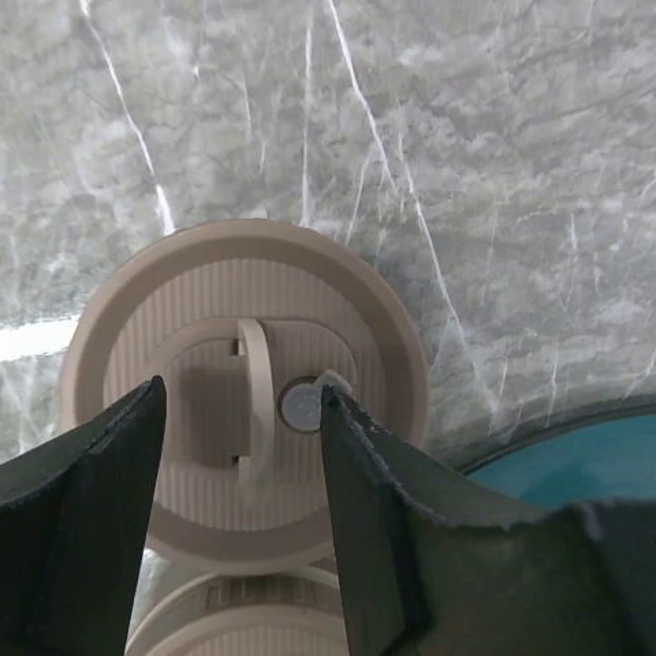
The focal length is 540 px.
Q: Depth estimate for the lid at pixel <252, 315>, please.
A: 6.5 inches
